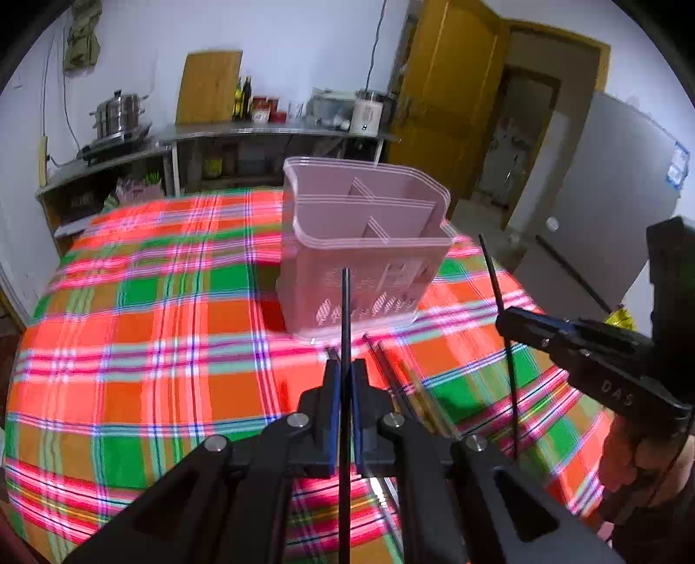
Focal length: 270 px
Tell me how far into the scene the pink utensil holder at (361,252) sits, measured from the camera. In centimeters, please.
It's roughly 19.1 centimeters from the lens.
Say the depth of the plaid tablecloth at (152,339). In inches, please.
Looks like 8.1 inches.
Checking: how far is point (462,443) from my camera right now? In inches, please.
Depth: 2.6 inches.
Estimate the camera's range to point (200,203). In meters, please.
I'd estimate 0.422 meters.
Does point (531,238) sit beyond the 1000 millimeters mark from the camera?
Yes
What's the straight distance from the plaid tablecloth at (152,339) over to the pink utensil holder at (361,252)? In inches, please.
The distance is about 8.2 inches.
